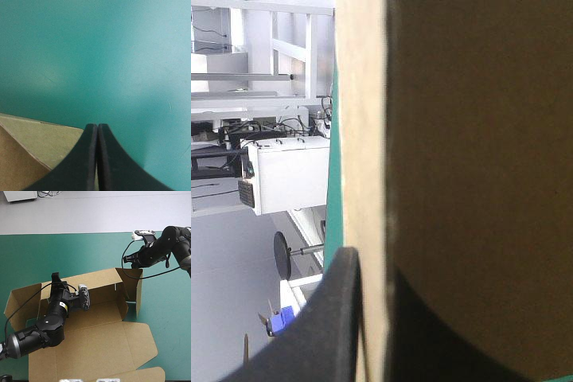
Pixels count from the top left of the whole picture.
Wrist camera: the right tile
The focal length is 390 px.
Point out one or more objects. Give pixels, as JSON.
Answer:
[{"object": "board", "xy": [372, 158]}]

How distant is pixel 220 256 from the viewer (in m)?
3.828

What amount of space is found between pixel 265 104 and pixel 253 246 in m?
1.690

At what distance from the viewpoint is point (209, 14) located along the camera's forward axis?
356.6 centimetres

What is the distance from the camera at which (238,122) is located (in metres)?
2.964

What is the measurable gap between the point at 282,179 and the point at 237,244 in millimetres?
1478

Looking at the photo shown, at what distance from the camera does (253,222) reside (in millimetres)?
4306

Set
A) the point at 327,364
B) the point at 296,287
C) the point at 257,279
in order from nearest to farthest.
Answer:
the point at 327,364 → the point at 296,287 → the point at 257,279

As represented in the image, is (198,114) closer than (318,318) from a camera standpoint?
No

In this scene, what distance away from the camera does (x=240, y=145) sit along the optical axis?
9.606 ft

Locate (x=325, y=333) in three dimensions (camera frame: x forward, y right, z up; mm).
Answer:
(74, -11, -26)

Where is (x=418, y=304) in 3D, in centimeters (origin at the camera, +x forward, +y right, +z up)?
(8.5, 0.8, -2.4)

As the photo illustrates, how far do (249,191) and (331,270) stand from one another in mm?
2985

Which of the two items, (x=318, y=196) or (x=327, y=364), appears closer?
(x=327, y=364)

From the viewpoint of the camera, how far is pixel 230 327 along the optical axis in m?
3.257

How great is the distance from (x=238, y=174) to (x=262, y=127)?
0.402m

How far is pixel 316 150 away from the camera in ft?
9.423

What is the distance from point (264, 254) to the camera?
3964 millimetres
